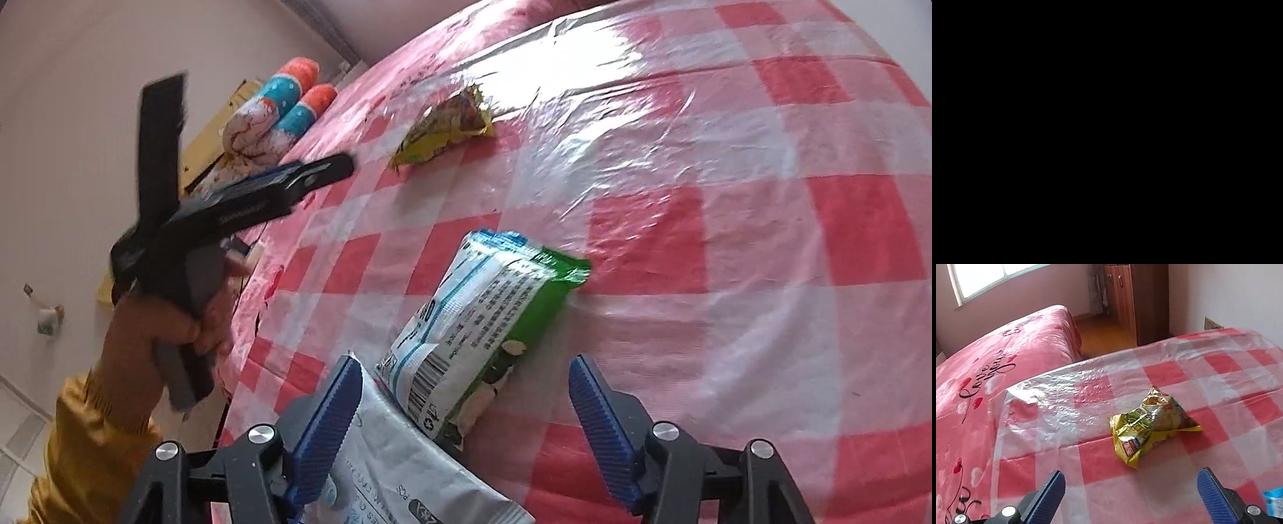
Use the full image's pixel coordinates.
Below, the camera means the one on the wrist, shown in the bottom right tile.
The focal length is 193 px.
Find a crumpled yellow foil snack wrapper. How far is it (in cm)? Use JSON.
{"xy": [1149, 425], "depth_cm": 18.8}
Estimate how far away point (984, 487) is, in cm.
28.5
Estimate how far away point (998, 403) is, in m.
0.291
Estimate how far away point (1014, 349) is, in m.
0.674
